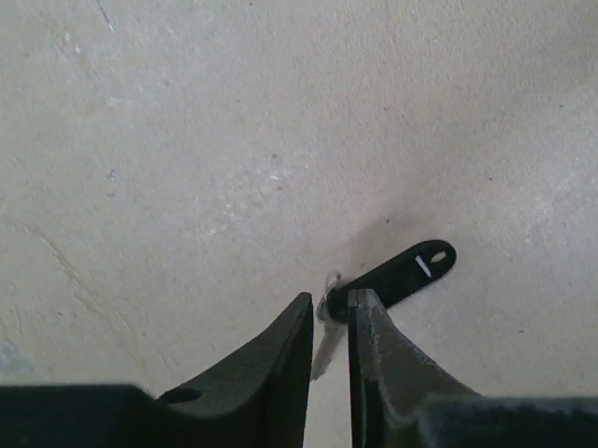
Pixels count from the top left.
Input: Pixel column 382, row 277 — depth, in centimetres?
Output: Roughly 18.1 cm
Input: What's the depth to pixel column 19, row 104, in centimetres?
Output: Roughly 19.6 cm
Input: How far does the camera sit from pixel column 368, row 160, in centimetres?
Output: Roughly 17.3 cm
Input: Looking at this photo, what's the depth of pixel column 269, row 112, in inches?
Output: Roughly 7.0 in
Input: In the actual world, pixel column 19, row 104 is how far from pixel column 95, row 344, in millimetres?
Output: Roughly 100 mm
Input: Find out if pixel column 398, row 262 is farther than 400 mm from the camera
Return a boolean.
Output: False
